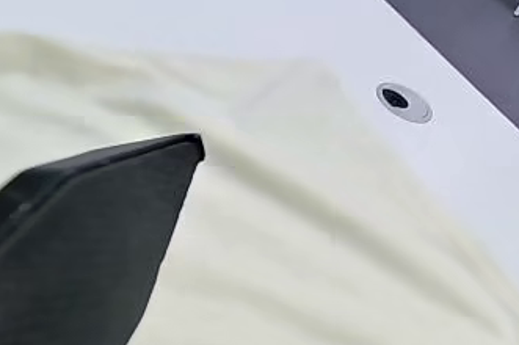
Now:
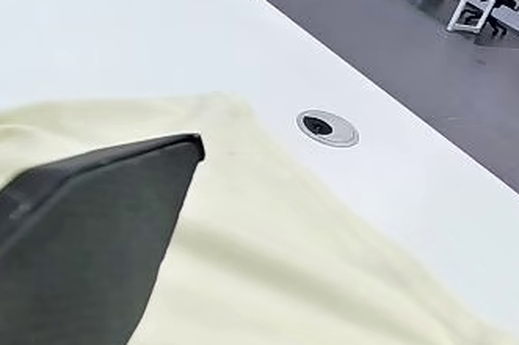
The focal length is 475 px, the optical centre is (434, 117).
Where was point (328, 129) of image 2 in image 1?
[404, 103]
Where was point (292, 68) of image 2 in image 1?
[375, 39]
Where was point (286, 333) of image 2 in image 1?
[363, 294]
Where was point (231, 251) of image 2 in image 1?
[317, 210]
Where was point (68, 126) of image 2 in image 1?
[181, 73]
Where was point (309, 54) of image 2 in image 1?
[391, 27]
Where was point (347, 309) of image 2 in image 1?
[418, 281]
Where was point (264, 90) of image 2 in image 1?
[349, 58]
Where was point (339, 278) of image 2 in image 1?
[412, 250]
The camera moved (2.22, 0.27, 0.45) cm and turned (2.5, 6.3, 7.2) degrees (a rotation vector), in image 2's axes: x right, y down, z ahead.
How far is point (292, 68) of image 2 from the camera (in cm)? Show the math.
In image 1: (375, 39)
Lens distortion: small
With the camera's turn undone = (375, 39) rotated by (-2.5, -6.3, -7.2) degrees = (313, 70)
Shift in x = 313 - 292 = 21 px
Pixels from centre = 313 - 434 = -121 px
Depth = (focal length · move right - pixels from centre · move ahead) / shift = (475 · 2.22 - (-121) · 0.45) / 21 = (1054.5 - (-54.45)) / 21 = 1108.95 / 21 = 52.8 cm
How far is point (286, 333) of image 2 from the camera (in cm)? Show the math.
In image 1: (363, 294)
Lens distortion: small
With the camera's turn undone = (363, 294) rotated by (-2.5, -6.3, -7.2) degrees = (332, 333)
Shift in x = 332 - 286 = 46 px
Pixels from centre = 332 - 434 = -102 px
Depth = (focal length · move right - pixels from centre · move ahead) / shift = (475 · 2.22 - (-102) · 0.45) / 46 = (1054.5 - (-45.9)) / 46 = 1100.4 / 46 = 23.9 cm
